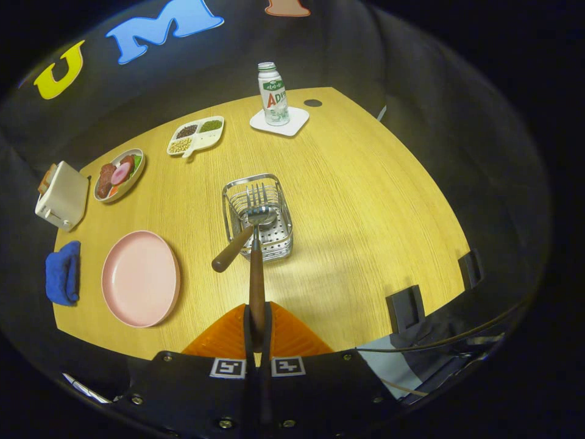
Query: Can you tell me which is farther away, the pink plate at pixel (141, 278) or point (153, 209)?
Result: Point (153, 209).
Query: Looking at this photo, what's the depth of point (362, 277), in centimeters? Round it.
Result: 27 centimeters.
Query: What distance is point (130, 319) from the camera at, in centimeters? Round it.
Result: 22 centimeters.
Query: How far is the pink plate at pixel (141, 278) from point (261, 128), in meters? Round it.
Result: 0.46 meters.
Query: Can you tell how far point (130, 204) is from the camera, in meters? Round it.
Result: 0.36 meters.
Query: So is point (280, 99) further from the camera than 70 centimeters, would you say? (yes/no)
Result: No.
